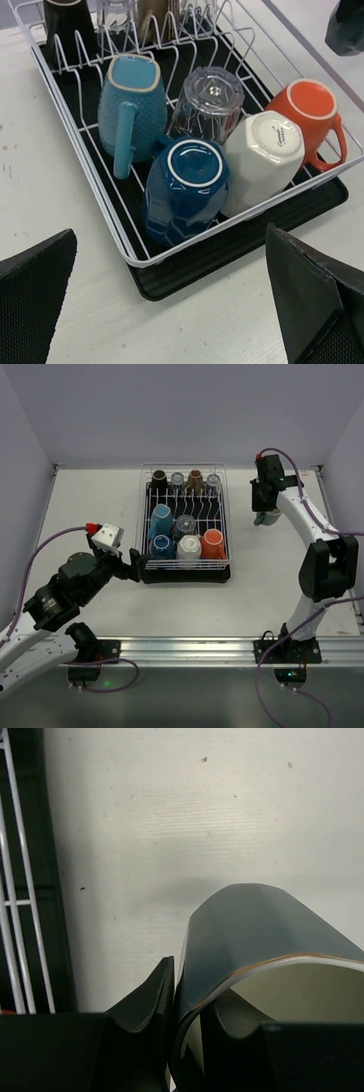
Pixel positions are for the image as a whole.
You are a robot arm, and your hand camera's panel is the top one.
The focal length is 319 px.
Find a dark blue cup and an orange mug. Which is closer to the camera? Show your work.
Dark blue cup: at (187, 187), depth ≈ 25.9 cm
Orange mug: at (309, 110), depth ≈ 32.8 cm
Depths: 25.9 < 32.8
Closer: dark blue cup
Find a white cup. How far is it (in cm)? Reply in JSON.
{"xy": [268, 159], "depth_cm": 28.6}
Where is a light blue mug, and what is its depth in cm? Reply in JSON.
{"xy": [131, 101], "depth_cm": 30.9}
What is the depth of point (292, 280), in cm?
10.7
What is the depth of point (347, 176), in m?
0.48
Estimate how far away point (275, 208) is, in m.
0.41
